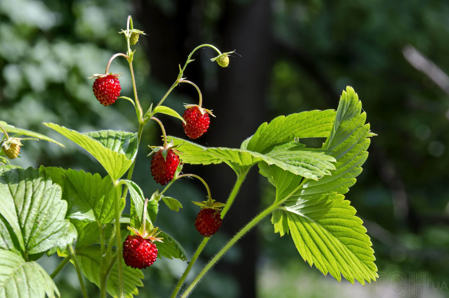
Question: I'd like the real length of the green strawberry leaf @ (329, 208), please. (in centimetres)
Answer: roughly 8.0 cm

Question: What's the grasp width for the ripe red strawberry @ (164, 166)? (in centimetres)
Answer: roughly 1.1 cm

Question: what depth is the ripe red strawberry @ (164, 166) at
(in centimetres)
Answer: roughly 25.9 cm

